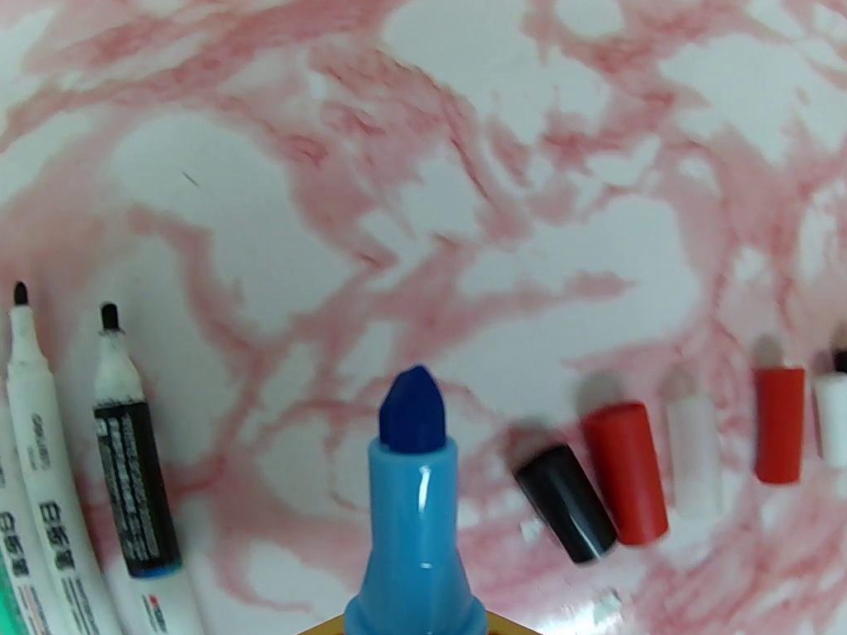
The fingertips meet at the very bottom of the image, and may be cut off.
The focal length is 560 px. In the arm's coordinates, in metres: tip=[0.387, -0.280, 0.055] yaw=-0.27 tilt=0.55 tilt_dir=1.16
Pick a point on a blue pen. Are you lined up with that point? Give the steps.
Blue pen: at (413, 510)
Going straight down, the gripper lands at: (370, 546)
Offset right in the image ≈ -0.002 m
Offset up in the image ≈ 0.030 m
Image right, in the arm's axes = (cos(yaw), sin(yaw)) = (cos(-0.27), sin(-0.27)) = (0.964, -0.267)
Image up, in the arm's axes = (-sin(yaw), cos(yaw)) = (0.267, 0.964)
Move = offset right × image right + offset up × image up = -0.002 × (0.964, -0.267) + 0.030 × (0.267, 0.964) = (0.006, 0.029) m
New position = tip + move = (0.387, -0.280) + (0.006, 0.029) = (0.393, -0.251) m
Distance to move = √(0.006² + 0.029²) = 0.030 m
Lined up (within 0.02 m)? 0.030 ≥ 0.02, so no
